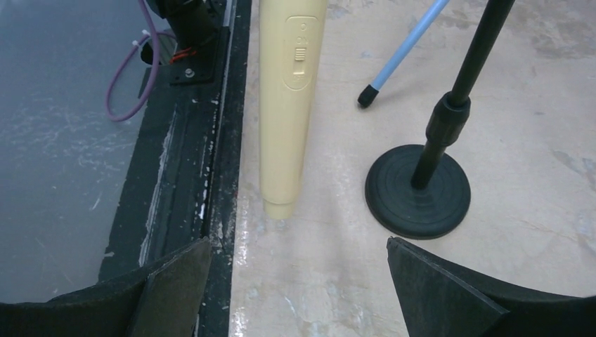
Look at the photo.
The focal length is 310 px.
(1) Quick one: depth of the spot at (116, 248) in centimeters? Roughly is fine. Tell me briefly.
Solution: 35 cm or so.
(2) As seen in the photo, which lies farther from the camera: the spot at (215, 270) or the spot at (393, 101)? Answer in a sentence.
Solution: It's the spot at (393, 101).
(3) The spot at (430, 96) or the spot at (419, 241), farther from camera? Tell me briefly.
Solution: Probably the spot at (430, 96).
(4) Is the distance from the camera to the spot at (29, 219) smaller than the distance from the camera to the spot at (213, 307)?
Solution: no
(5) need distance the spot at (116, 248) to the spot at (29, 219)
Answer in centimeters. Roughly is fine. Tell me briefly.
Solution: Approximately 14 cm.
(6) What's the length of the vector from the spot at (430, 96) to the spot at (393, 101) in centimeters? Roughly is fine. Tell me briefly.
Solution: 5 cm
